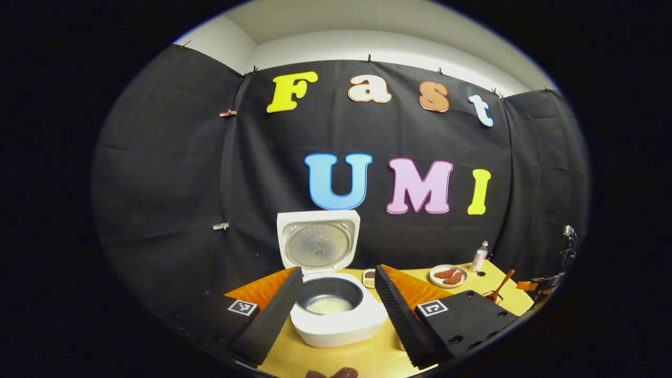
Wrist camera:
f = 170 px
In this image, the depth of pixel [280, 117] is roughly 30.5 inches.
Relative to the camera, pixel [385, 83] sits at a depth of 28.3 inches.
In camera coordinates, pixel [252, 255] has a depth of 33.3 inches.
